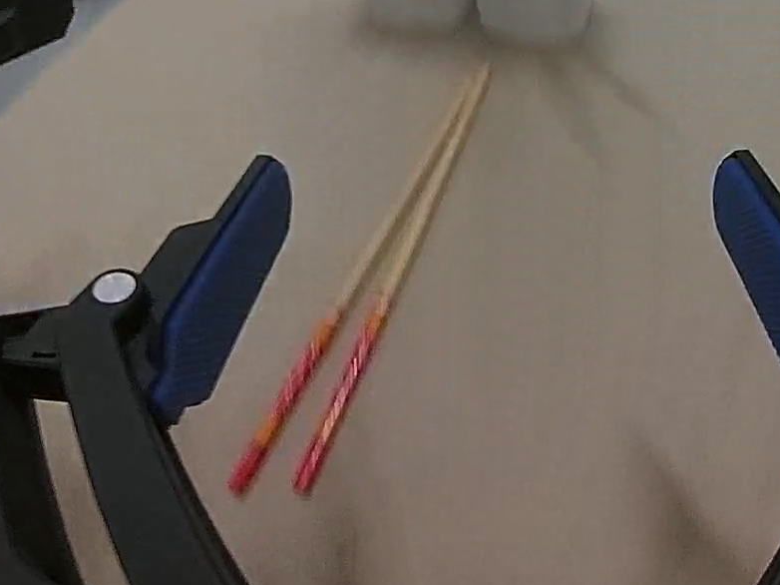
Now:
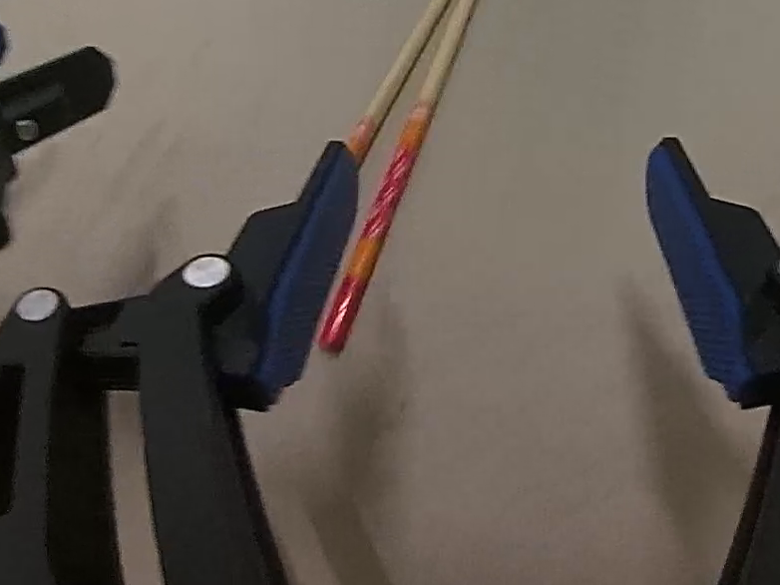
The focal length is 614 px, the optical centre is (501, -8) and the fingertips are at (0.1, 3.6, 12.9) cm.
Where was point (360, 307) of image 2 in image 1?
[325, 463]
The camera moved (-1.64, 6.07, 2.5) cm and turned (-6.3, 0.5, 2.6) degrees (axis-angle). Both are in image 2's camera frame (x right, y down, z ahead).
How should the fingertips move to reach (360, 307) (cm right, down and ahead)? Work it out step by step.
Match in image 1: (325, 463)
Lens distortion: too large to triangulate
Depth by eye ≈ 15.0 cm
Right of the camera ≈ -3.9 cm
Down from the camera ≈ 8.7 cm
From the fingertips = (right, down, depth) − fingertips = (-3.9, 8.7, 15.0) − (0.1, 3.6, 12.9) = (-4.0, 5.1, 2.1) cm
If I closed now, would that point be between the fingertips? no
